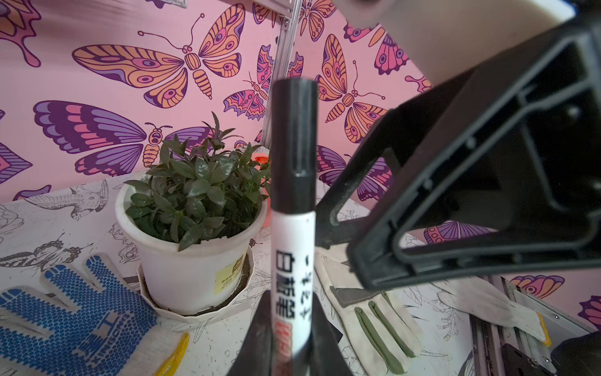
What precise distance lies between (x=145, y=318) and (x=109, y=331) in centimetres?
3.5

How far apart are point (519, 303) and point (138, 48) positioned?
92.7 cm

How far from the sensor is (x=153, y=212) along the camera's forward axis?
0.731 ft

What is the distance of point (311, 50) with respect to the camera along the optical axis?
63.5 cm

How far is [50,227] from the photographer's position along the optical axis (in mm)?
331

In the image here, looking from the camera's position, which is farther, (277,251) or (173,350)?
(173,350)

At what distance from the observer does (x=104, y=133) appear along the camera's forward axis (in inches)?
16.55

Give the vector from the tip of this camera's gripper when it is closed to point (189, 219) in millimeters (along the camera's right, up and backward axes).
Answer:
(-98, 17, -118)

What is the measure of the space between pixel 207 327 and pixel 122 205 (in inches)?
7.02

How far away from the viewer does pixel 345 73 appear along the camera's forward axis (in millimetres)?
595

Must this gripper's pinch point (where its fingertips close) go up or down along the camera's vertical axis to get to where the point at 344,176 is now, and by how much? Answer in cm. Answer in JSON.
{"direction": "up", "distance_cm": 5.4}

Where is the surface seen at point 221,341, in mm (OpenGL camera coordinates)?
(-84, -187, -268)

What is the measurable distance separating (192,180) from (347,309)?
11.78 inches

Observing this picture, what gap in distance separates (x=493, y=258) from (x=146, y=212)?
0.885 ft

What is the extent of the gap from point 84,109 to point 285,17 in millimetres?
549

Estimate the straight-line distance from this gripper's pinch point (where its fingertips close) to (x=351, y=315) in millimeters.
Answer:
295

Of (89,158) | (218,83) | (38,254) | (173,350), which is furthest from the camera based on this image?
(218,83)

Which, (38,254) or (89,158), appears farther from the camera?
(89,158)

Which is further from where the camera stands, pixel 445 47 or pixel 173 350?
pixel 173 350

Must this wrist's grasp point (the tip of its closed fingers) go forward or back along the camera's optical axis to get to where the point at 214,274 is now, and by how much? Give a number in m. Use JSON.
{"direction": "forward", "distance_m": 0.149}

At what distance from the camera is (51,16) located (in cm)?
31.0

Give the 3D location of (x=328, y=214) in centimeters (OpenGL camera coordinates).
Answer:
(2.0, -1.4, -10.4)

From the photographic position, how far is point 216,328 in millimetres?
278

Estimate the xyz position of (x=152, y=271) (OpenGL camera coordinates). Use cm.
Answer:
(-15.1, -9.2, -23.6)

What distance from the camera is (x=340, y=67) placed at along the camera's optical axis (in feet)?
1.963

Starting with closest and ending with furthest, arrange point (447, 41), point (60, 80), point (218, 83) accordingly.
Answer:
1. point (447, 41)
2. point (60, 80)
3. point (218, 83)

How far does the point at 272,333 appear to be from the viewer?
0.229 feet
